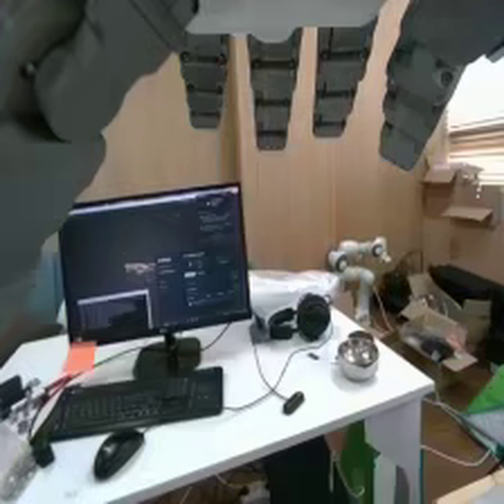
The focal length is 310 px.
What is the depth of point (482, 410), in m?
1.594
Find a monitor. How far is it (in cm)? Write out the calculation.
Position in the image: (158, 264)
Endpoints: (63, 287), (247, 272)
Span in the image = sqrt((247 - 63)**2 + (287 - 272)**2) = 185 px
Real span ~ 54.0 cm
Distance from the camera = focal length * real span / span in the image = 310 * 54.0 / 185 = 90.5 cm
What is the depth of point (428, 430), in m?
1.763
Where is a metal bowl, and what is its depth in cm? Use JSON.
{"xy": [356, 356], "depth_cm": 82.4}
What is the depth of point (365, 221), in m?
3.052
